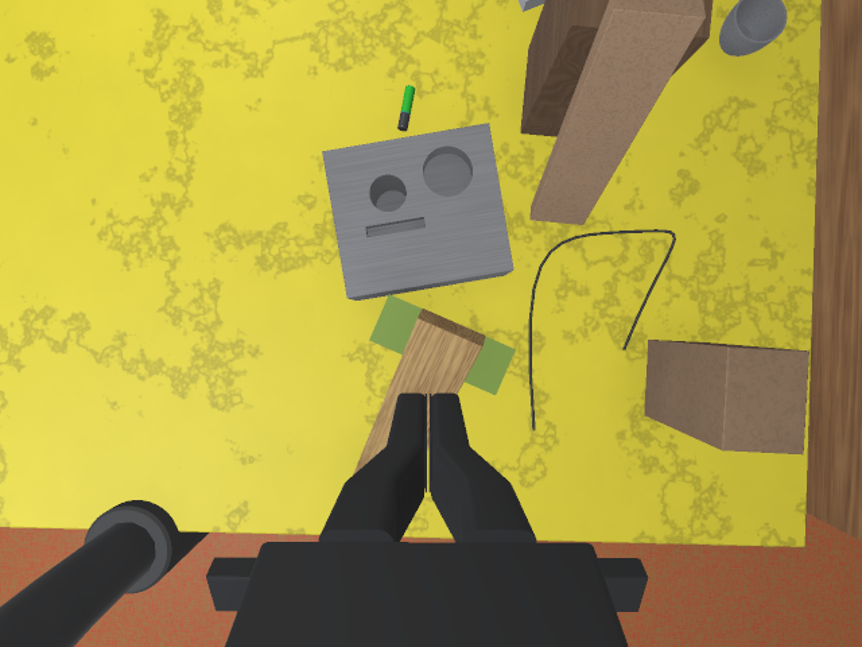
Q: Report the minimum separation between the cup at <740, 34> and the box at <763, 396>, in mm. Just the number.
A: 290
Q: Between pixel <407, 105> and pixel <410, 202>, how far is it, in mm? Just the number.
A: 122
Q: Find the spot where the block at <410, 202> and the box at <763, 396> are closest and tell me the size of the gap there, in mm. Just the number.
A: 164
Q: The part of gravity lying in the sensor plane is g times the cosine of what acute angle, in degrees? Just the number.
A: 90
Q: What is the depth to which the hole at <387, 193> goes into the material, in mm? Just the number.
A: 56
